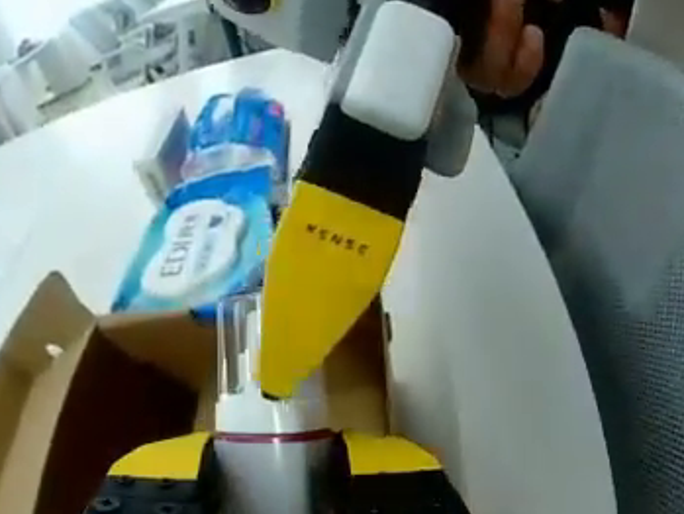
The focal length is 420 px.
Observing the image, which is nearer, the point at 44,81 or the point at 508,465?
the point at 508,465

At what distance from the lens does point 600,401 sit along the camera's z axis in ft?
0.78

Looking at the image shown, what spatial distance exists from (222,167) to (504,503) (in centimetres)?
34.7

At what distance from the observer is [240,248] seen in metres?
0.30

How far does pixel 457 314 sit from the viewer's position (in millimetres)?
268

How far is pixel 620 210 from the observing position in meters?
0.24

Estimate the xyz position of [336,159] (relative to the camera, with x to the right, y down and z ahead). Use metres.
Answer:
(-0.001, -0.022, 0.094)

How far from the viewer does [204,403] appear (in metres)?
0.25

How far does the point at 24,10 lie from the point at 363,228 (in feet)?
18.54

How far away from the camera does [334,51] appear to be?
159mm

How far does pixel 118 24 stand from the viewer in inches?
106.48

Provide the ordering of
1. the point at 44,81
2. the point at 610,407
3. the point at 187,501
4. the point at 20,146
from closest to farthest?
the point at 187,501 < the point at 610,407 < the point at 20,146 < the point at 44,81

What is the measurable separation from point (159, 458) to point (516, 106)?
1049 millimetres

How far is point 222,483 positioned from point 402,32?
125 millimetres

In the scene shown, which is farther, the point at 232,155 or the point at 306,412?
the point at 232,155

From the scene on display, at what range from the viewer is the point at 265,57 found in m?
0.69

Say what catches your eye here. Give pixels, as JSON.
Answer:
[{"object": "open cardboard box", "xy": [55, 393]}]

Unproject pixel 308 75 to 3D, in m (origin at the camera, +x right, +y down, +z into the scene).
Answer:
(-0.044, -0.275, 0.588)
